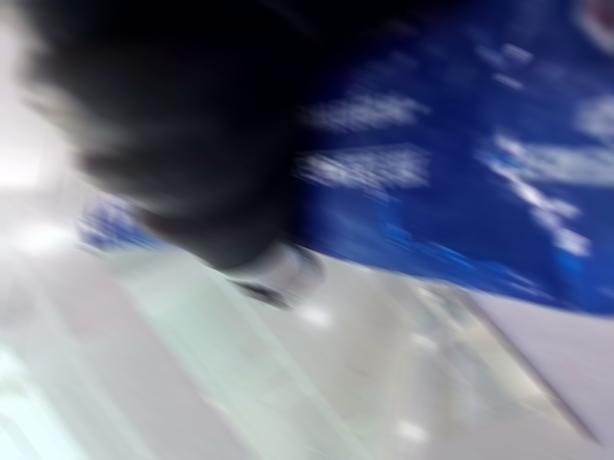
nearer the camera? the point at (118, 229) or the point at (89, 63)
the point at (89, 63)

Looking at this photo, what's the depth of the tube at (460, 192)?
53 millimeters

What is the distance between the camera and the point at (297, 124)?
66 millimeters

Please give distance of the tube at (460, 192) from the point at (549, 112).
17 millimeters

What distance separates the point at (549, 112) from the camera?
41 millimeters

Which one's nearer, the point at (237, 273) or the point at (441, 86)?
the point at (441, 86)

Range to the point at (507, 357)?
400 millimeters

